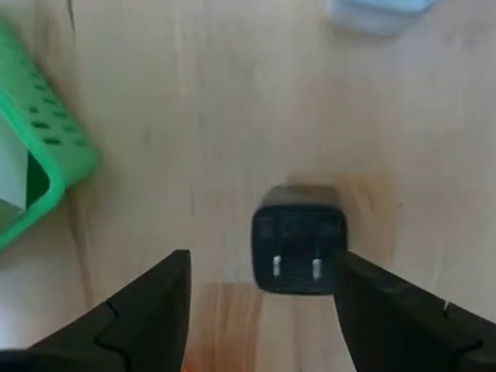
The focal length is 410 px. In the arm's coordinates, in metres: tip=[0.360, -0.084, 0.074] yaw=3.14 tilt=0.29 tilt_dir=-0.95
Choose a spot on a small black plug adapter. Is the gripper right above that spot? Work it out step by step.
Small black plug adapter: pixel (298, 249)
Where the gripper would land: (277, 224)
Offset right in the picture ≈ 0.009 m
Offset up in the picture ≈ -0.011 m
Picture right, in the arm's axes = (cos(yaw), sin(yaw)) = (cos(3.14), sin(3.14)) = (-1.000, 0.002)
Picture up, in the arm's axes = (-sin(yaw), cos(yaw)) = (-0.002, -1.000)
Move = offset right * picture right + offset up * picture up = 0.009 * (-1.000, 0.002) + (-0.011) * (-0.002, -1.000) = (-0.009, 0.011) m
Goal = tip + move = (0.360, -0.084) + (-0.009, 0.011) = (0.351, -0.073) m
Distance to move = sqrt((-0.009)^2 + 0.011^2) = 0.014 m
Lined up (within 0.02 m)? 0.014 < 0.02, so yes
